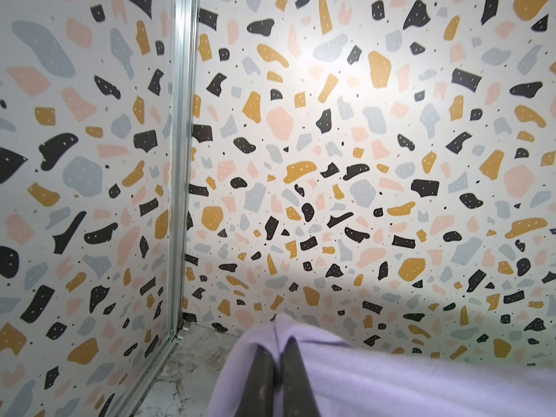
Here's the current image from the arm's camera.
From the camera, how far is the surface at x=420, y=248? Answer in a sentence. The camera is separated from the surface at x=420, y=248 by 537 millimetres.
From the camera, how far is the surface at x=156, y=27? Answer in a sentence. The camera is separated from the surface at x=156, y=27 by 407 millimetres.
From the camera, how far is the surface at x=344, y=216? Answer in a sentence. The camera is separated from the surface at x=344, y=216 by 540 millimetres.
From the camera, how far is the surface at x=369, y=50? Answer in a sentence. The camera is separated from the surface at x=369, y=50 by 442 millimetres.
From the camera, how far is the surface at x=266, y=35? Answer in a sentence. The camera is separated from the surface at x=266, y=35 by 455 millimetres.
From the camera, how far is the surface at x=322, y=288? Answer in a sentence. The camera is separated from the surface at x=322, y=288 by 604 millimetres.
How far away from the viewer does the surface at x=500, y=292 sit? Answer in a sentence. Along the camera's viewing axis, the surface at x=500, y=292 is 539 millimetres out.
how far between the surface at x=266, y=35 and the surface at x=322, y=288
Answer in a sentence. A straight line from the surface at x=266, y=35 to the surface at x=322, y=288 would be 542 millimetres long.
